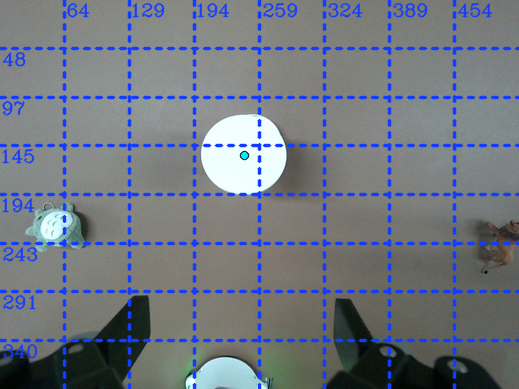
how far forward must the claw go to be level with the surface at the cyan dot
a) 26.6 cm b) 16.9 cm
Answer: a
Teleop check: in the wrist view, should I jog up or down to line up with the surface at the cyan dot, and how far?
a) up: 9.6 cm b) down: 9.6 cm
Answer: a
